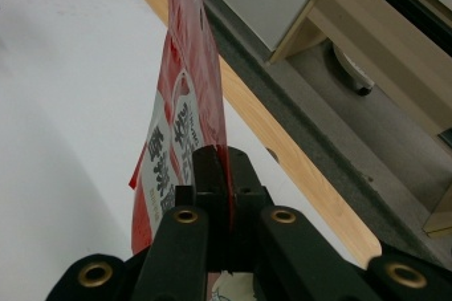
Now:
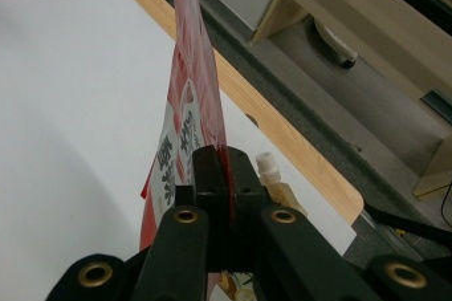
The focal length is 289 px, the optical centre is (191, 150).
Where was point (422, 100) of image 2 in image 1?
[439, 136]
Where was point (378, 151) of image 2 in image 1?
[389, 183]
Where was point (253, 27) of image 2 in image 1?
[272, 47]
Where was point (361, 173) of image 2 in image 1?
[370, 203]
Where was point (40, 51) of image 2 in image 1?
[67, 70]
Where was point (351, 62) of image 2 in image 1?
[368, 90]
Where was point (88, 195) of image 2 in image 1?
[104, 225]
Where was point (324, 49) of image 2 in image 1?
[340, 74]
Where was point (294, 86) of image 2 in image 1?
[309, 110]
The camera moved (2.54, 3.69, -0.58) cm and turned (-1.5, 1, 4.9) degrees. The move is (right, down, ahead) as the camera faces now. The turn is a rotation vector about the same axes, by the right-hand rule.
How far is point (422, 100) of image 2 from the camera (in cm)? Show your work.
Same point in image 1: (439, 136)
Lens distortion: small
Corrected for the turn = (439, 136) rotated by (1.5, -1, -4.9) degrees = (429, 108)
Parallax in y = 108 - 100 = 8 px, too small to triangulate
Estimated depth ≈ 119.9 cm
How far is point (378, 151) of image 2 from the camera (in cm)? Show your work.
Same point in image 1: (389, 183)
Lens distortion: small
Corrected for the turn = (389, 183) rotated by (1.5, -1, -4.9) degrees = (383, 158)
Parallax in y = 158 - 151 = 7 px, too small to triangulate
Estimated depth ≈ 147.0 cm
